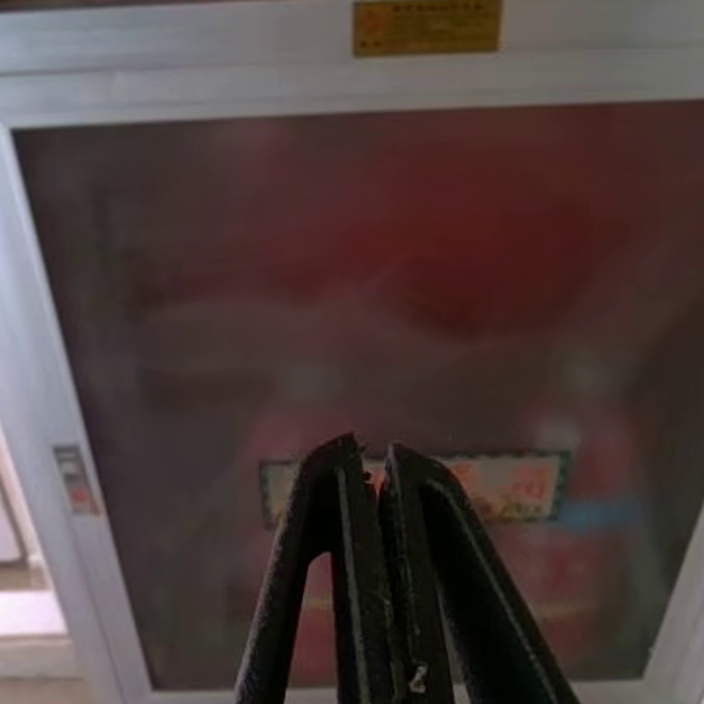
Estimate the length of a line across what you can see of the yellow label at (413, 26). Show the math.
Actual span ≈ 9.2 cm
Edges: (353, 29), (499, 22)
Span in pixels = √((499 − 353)² + (29 − 22)²) = 146 px
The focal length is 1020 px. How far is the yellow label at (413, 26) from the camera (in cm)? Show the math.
Depth = focal length × actual span ÷ span in pixels = 1020 × 9.2 ÷ 146 = 64.3 cm
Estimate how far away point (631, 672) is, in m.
1.136
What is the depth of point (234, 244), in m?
0.755
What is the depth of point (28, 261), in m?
0.765
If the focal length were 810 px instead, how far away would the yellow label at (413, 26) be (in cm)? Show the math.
Depth = focal length × actual span ÷ span in pixels = 810 × 9.2 ÷ 146 = 51.0 cm
